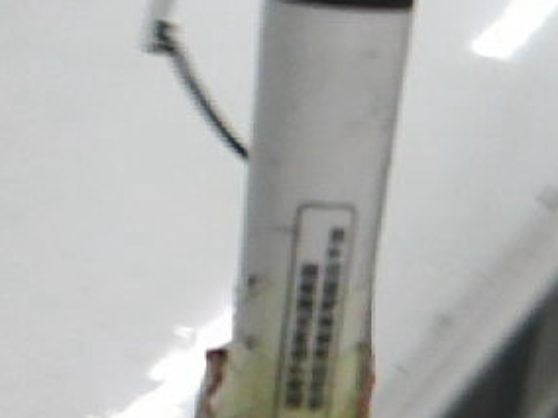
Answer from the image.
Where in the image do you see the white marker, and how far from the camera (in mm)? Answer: [325, 201], 88 mm
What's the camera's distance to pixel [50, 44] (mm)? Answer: It's roughly 276 mm from the lens.
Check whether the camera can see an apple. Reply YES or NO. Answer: NO
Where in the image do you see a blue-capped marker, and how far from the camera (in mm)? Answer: I can't find the blue-capped marker in this picture.
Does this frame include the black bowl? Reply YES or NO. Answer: NO
